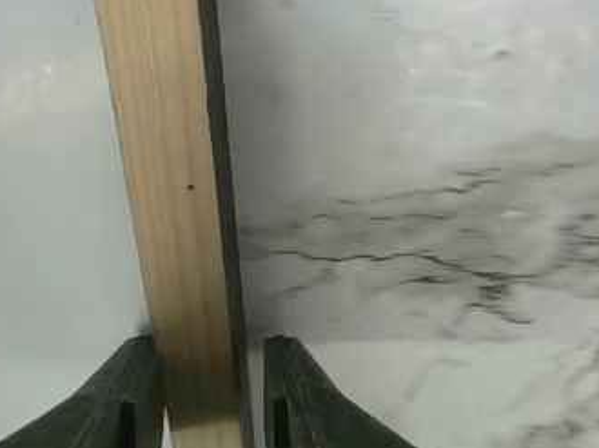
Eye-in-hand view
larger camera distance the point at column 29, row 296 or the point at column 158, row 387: the point at column 29, row 296
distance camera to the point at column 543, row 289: 15 cm
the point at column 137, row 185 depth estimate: 12 cm
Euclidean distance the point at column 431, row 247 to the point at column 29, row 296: 9 cm
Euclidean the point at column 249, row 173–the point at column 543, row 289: 6 cm
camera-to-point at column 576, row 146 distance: 13 cm
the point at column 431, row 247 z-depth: 14 cm
